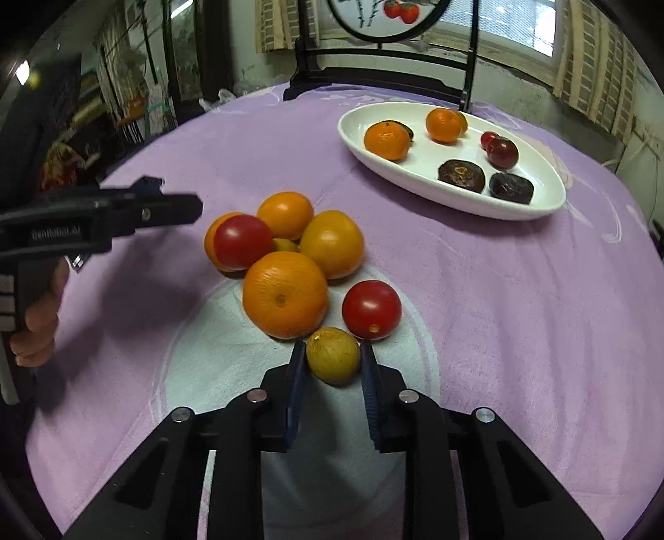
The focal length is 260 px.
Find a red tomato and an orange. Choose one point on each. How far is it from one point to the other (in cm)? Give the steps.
Red tomato: pixel (372, 306), depth ~ 11.7 cm
Orange: pixel (284, 293), depth ~ 11.3 cm
Difference in the image plane ~ 4.0 cm
Depth difference = 11.7 - 11.3 = 0.4 cm
Distance = sqrt(difference in the image plane**2 + depth difference**2) = sqrt(4.0**2 + 0.4**2) = 4.0 cm
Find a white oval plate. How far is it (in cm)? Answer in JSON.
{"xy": [425, 148], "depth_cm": 24.6}
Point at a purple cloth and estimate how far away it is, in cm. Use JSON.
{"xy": [543, 317], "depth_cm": 12.8}
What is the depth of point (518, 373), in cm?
11.1
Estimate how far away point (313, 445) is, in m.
0.102
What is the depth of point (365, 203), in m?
0.194
